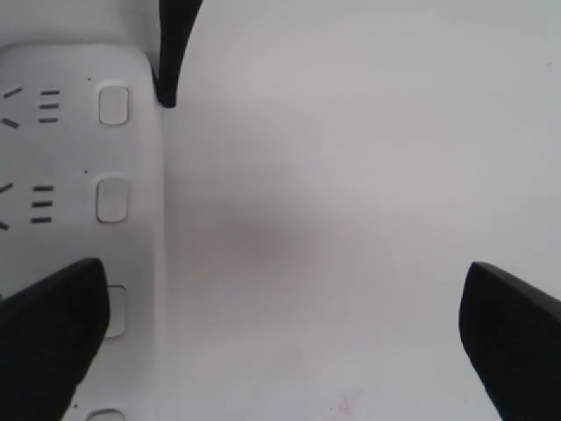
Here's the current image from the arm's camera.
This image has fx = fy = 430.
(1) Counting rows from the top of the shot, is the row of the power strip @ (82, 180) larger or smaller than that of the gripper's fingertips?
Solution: smaller
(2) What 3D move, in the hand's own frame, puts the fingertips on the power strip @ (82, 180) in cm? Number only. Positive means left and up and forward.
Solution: [+7.8, +1.8, +6.2]
